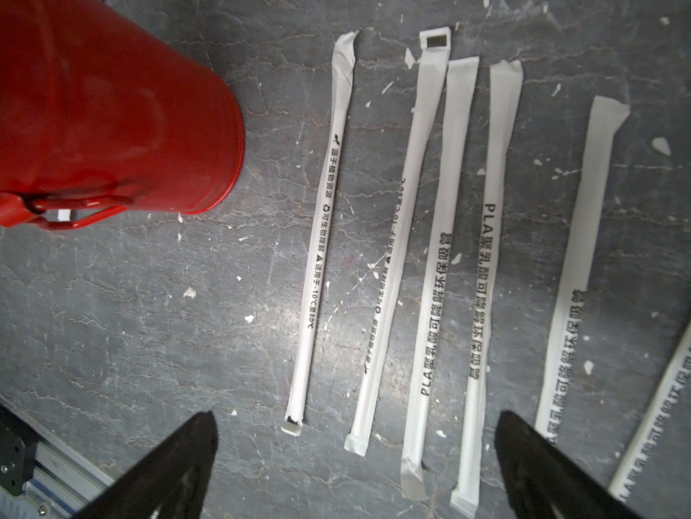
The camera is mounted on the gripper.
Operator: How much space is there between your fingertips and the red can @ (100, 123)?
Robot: 14.3 cm
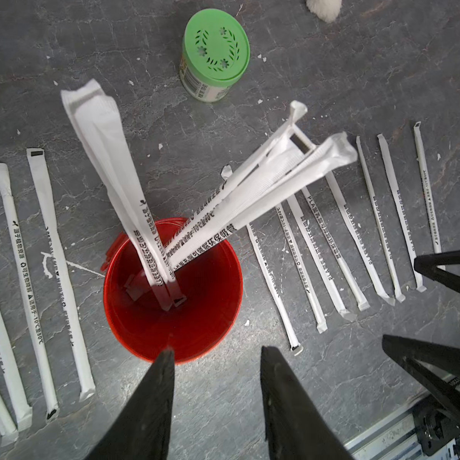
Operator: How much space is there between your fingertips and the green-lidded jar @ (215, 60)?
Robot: 25.5 cm
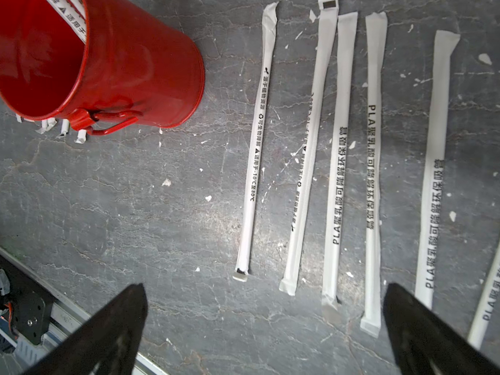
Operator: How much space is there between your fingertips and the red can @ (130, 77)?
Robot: 15.3 cm
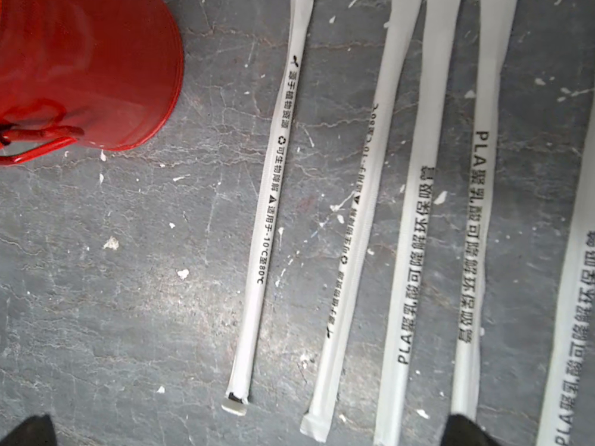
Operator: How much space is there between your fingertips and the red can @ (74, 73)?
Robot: 13.4 cm
